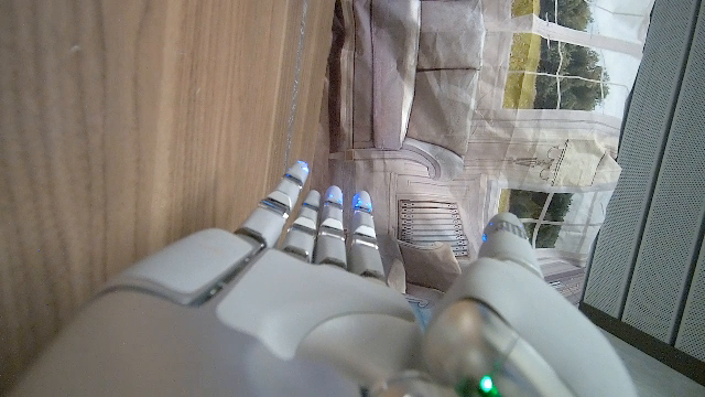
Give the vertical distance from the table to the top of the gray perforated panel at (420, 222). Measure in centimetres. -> 40.1 centimetres
